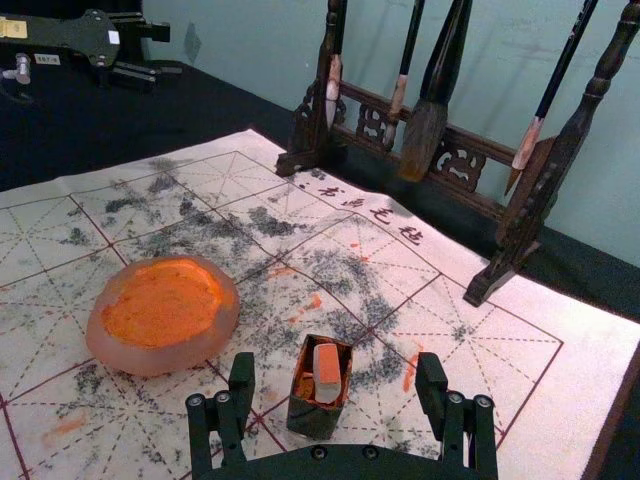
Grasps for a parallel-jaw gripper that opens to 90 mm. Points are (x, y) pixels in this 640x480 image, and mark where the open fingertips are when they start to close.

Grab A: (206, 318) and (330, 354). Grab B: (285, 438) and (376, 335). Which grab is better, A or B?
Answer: B

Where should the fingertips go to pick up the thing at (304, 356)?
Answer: [[303, 328], [344, 428]]

